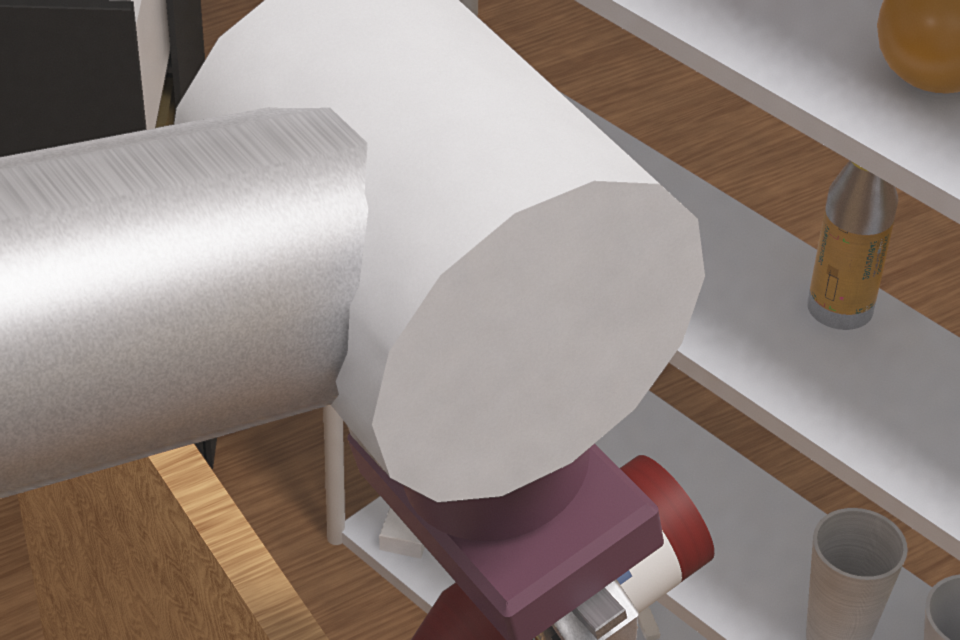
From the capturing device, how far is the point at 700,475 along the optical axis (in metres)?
1.712

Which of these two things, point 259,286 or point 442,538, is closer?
point 259,286

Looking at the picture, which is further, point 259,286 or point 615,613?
point 615,613

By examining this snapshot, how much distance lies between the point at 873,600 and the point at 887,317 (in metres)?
0.211

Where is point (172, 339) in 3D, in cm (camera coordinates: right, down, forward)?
(-7.2, 0.5, 47.8)

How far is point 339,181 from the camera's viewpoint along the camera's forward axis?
0.508 meters

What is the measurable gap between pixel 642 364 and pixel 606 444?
1180mm

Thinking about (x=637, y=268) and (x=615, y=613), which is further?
(x=615, y=613)

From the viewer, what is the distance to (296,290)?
0.496m

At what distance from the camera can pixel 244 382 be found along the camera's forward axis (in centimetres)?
49.6

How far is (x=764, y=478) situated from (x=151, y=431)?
1266 mm

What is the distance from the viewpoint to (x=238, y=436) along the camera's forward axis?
2099mm

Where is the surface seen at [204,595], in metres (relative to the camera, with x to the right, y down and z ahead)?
(-0.117, 0.117, 0.868)

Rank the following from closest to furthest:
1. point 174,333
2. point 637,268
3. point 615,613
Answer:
point 174,333 → point 637,268 → point 615,613

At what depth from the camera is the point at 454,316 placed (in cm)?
50.1

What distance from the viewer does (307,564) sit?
1.978m

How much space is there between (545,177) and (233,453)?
161.3 centimetres

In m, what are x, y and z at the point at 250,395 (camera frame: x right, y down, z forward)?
(-0.057, 0.019, 0.503)

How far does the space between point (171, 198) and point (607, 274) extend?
115 mm

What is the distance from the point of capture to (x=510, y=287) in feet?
1.663

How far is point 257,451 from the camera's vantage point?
2.084 metres

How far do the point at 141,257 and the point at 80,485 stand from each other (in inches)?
21.94

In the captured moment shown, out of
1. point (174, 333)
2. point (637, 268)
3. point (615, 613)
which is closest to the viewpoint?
point (174, 333)
